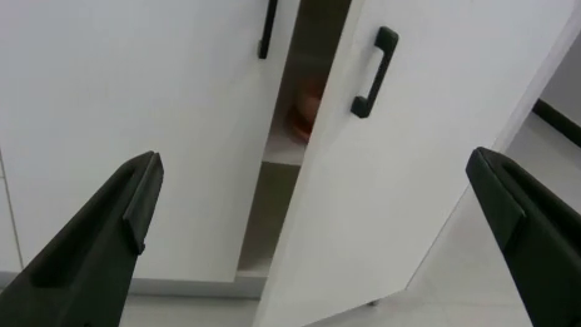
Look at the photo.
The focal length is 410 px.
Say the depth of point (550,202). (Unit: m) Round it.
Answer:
0.10 m
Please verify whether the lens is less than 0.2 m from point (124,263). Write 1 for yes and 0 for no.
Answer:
1
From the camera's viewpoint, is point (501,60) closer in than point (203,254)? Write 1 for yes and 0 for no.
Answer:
1
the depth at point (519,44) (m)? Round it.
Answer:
0.60 m
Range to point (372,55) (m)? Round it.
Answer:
0.48 m
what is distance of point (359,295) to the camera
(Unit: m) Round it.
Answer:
0.82 m
